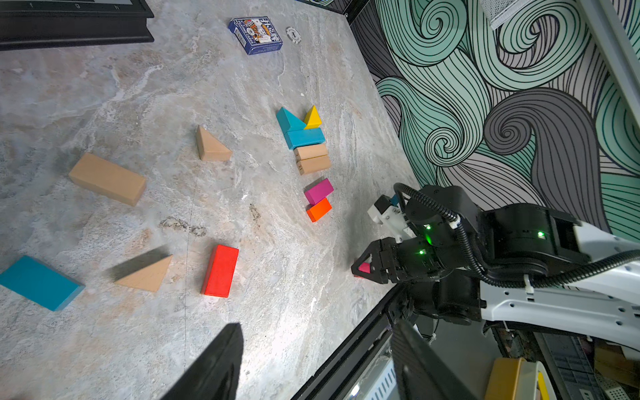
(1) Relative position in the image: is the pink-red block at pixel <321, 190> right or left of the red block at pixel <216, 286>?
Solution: right
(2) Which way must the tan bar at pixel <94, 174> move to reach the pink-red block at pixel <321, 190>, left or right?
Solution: right
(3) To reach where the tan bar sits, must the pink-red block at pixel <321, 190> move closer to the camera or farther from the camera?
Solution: closer
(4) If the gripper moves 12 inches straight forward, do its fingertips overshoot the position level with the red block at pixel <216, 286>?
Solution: yes
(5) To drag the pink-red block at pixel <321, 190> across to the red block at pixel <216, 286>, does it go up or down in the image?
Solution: down
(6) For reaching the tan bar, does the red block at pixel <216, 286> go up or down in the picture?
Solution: up
